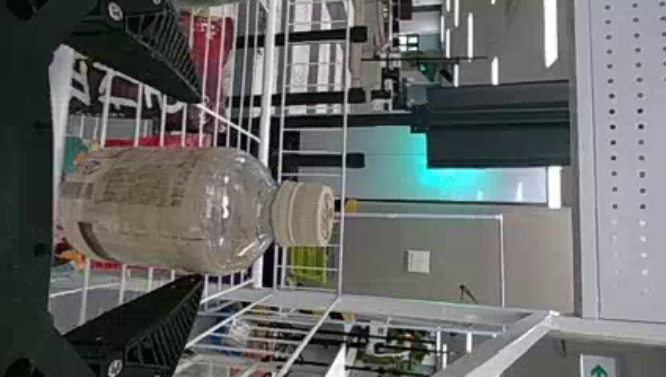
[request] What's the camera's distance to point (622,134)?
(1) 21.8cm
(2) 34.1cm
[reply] 2
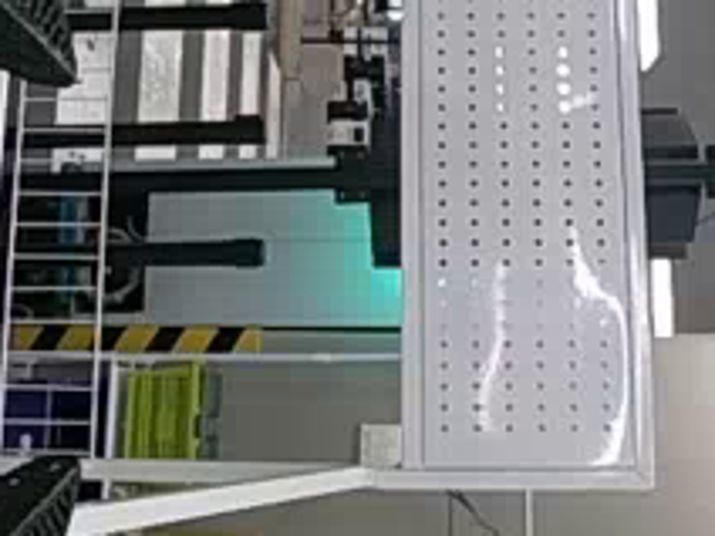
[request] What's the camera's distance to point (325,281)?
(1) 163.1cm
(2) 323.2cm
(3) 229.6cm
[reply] 3
